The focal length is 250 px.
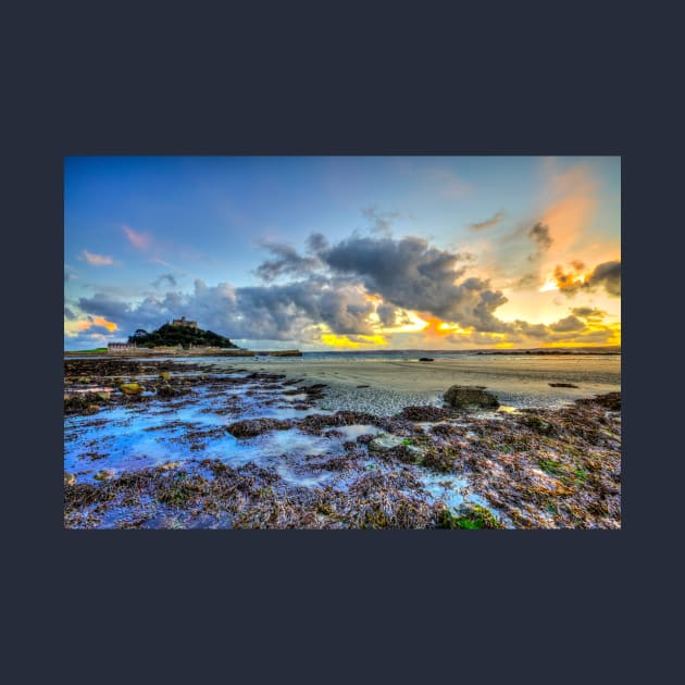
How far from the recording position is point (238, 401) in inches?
438

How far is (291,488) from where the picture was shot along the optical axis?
4.60 metres

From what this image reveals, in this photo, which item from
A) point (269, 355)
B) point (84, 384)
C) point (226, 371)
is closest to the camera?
point (84, 384)

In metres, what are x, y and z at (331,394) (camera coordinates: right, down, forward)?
(-0.59, 2.69, 12.77)

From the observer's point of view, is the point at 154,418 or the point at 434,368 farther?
the point at 434,368

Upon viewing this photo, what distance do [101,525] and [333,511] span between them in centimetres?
372

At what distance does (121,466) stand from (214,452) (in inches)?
71.2

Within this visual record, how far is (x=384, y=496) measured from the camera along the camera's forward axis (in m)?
4.34

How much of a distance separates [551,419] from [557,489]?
15.0 ft

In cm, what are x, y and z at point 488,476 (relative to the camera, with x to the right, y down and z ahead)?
(295, 271, 496)

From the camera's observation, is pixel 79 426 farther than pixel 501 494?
Yes

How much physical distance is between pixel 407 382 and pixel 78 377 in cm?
2356

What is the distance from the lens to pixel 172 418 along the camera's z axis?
8.73 meters

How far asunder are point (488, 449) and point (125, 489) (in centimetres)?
778

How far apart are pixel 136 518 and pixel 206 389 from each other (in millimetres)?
11105

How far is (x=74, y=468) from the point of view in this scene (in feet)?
17.6

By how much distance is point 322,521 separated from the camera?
3.95m

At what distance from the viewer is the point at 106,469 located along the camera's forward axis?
17.1 feet

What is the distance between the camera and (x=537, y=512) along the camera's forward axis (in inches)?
160

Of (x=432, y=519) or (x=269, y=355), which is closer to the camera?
(x=432, y=519)

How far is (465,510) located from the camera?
160 inches

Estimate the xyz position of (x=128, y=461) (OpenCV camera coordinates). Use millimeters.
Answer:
(-4837, 2696, 5559)

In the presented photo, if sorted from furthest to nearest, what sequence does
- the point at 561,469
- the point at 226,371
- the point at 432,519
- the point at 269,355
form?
the point at 269,355 → the point at 226,371 → the point at 561,469 → the point at 432,519
